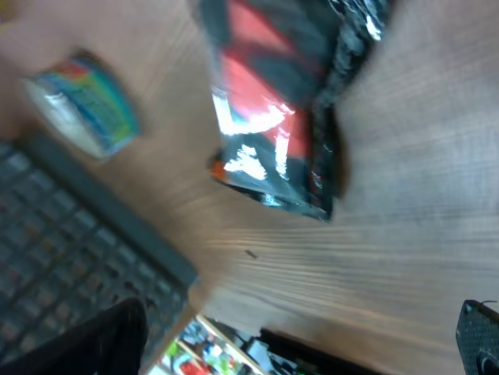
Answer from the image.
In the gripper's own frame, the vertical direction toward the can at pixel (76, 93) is up.
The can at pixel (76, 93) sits 221 mm from the gripper's fingertips.
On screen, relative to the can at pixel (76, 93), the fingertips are lower.
